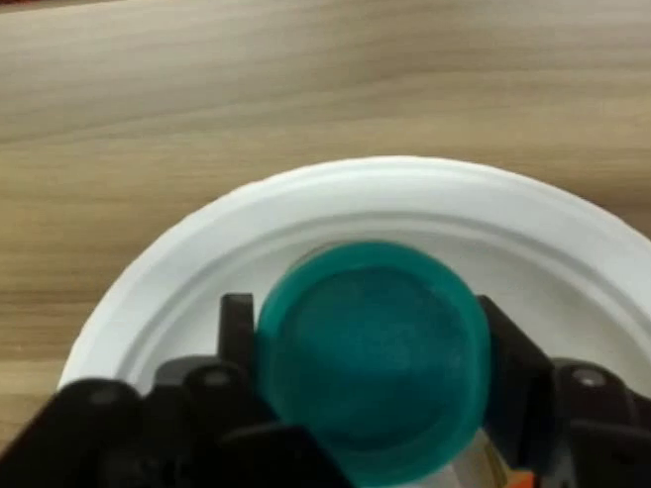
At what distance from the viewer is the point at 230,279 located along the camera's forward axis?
220mm

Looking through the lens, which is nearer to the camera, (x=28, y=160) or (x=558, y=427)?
(x=558, y=427)

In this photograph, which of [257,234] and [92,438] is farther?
[257,234]

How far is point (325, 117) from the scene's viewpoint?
22.0cm

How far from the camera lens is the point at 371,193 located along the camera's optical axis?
0.676ft

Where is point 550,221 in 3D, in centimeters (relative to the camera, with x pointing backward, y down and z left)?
(-20.8, -0.6, -6.0)

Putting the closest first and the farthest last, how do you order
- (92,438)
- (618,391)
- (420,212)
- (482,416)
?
1. (92,438)
2. (618,391)
3. (482,416)
4. (420,212)

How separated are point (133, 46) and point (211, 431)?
0.15 m

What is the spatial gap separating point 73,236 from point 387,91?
10.9cm

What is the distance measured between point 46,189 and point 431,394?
142 mm

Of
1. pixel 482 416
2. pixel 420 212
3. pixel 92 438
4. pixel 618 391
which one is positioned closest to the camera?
pixel 92 438

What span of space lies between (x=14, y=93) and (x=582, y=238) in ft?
0.57

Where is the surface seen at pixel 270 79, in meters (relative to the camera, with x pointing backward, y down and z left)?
(-0.218, -0.050, 0.017)

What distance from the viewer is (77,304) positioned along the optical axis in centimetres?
23.4

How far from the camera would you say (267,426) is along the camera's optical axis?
0.10 meters

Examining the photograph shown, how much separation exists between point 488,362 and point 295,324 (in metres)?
0.04

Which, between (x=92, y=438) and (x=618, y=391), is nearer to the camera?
(x=92, y=438)

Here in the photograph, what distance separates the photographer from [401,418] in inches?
6.06

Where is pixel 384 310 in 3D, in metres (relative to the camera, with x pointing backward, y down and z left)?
(-0.151, 0.014, -0.012)

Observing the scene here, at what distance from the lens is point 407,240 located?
21.9cm

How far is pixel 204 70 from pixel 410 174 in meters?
0.07

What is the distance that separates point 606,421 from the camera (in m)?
0.12

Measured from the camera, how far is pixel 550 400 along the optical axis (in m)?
0.13
